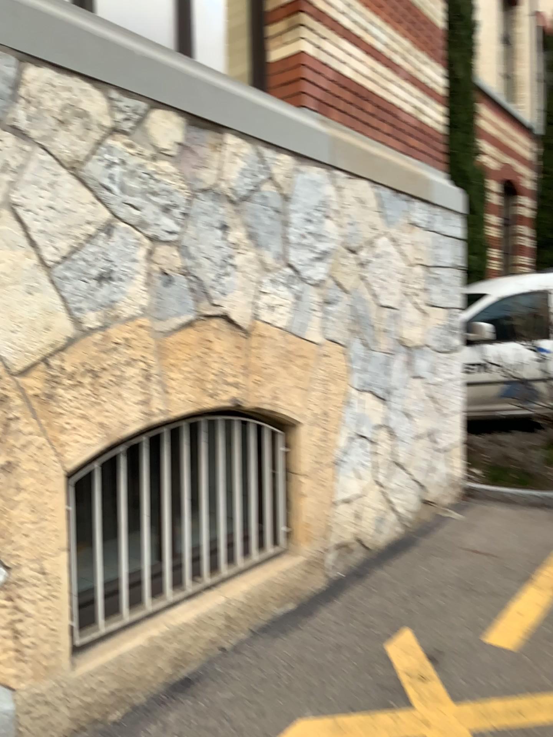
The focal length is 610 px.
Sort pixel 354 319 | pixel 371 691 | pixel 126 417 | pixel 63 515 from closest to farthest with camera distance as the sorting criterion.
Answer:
pixel 63 515, pixel 126 417, pixel 371 691, pixel 354 319

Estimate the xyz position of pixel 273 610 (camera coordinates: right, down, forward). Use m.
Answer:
(-0.01, 1.16, 2.83)

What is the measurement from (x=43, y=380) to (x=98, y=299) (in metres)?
0.33

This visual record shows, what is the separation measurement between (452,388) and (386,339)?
969 millimetres

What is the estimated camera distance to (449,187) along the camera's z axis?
4.30m

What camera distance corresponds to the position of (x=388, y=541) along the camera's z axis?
3.68 meters

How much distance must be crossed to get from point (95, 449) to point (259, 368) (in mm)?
887

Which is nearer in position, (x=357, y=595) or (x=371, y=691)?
(x=371, y=691)

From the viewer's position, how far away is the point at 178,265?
2.36 meters

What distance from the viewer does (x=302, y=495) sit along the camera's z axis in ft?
10.2

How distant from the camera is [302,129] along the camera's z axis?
9.59 feet

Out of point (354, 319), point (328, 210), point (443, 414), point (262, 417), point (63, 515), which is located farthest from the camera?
point (443, 414)

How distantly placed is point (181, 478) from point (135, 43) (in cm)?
172

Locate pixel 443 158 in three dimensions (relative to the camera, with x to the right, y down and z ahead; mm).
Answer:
(1225, -1473, 4445)

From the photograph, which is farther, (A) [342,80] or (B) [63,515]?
(A) [342,80]

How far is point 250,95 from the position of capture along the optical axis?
2.74 metres

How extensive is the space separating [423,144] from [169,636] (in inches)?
134

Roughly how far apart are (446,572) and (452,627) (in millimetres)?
612

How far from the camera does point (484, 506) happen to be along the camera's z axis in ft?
14.8

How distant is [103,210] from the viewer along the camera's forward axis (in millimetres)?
2090

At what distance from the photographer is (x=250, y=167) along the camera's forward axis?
2680 millimetres

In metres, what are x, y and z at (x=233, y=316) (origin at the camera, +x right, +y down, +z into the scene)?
(-0.18, -0.19, 2.60)

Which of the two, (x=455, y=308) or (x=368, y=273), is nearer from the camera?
(x=368, y=273)
